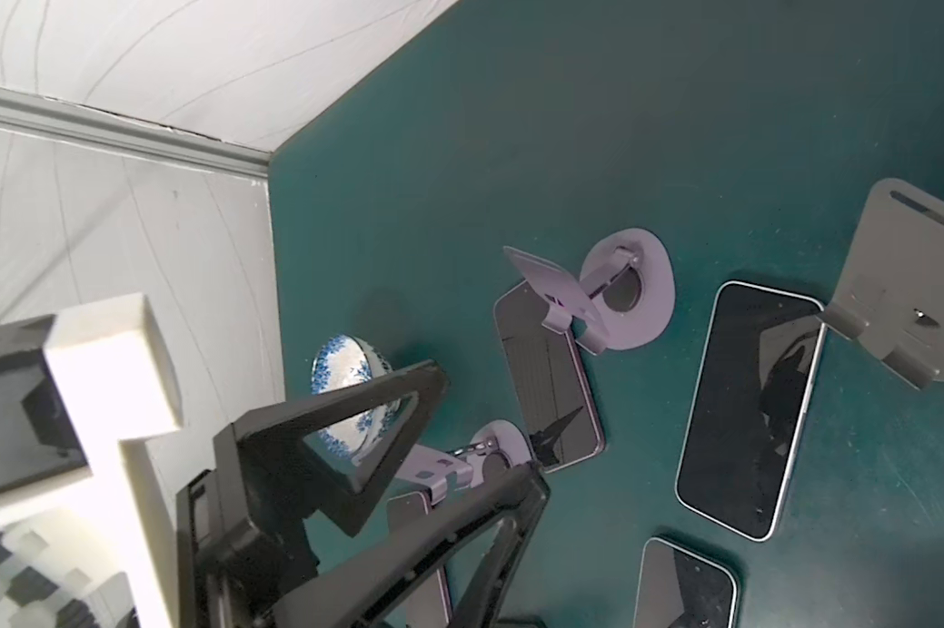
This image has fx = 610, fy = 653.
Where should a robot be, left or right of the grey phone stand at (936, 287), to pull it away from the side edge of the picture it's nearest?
left
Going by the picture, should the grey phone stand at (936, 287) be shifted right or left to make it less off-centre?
left
